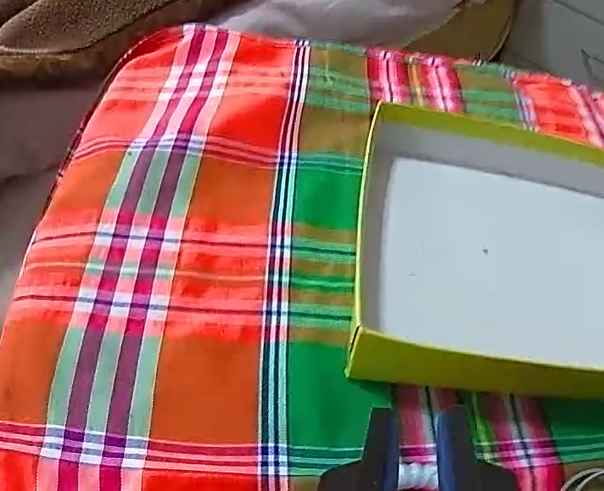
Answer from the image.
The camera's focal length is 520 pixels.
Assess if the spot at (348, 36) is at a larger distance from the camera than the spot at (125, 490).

Yes

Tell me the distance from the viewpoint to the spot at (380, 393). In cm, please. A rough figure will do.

20

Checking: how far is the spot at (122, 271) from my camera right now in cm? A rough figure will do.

23

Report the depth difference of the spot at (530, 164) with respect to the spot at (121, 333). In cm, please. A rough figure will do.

8

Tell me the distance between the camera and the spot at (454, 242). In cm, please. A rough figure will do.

25

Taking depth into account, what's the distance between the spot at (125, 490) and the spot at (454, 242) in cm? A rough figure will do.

19

